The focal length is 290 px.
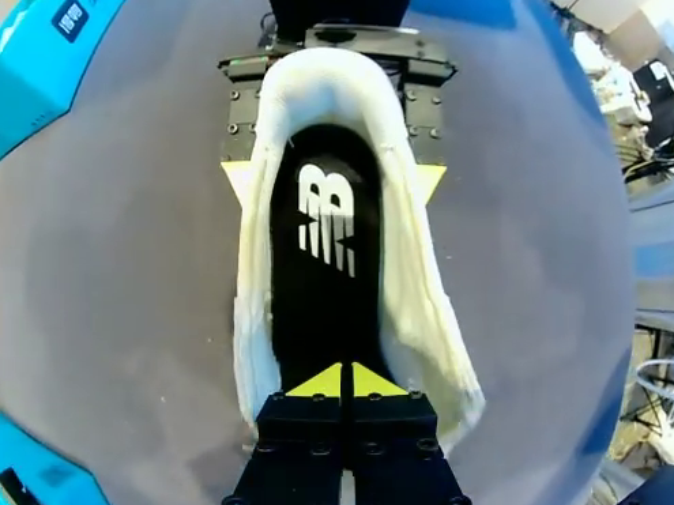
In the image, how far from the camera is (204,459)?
0.555ft

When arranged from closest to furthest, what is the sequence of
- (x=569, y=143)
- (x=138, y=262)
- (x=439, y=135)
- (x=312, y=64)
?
1. (x=312, y=64)
2. (x=439, y=135)
3. (x=138, y=262)
4. (x=569, y=143)

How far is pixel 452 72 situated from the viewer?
0.13 m

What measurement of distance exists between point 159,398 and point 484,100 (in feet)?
1.19

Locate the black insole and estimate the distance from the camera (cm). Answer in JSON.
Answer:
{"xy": [326, 241], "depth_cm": 15.1}

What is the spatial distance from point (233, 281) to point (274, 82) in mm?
139

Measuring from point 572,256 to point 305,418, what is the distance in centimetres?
25.4

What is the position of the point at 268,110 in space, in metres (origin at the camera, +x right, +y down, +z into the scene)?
(-0.022, -0.045, 0.081)

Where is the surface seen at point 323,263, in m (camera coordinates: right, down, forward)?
(-0.007, 0.006, 0.150)

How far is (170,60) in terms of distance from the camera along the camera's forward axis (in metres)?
0.20

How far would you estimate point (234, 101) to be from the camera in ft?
0.44

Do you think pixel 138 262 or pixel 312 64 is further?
pixel 138 262

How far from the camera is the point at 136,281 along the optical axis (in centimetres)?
17.9

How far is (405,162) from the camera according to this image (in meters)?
0.10

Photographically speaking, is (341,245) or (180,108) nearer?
(341,245)

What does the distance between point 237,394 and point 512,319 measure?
21.1cm

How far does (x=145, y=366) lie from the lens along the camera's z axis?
0.17 metres

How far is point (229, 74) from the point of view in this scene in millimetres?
129
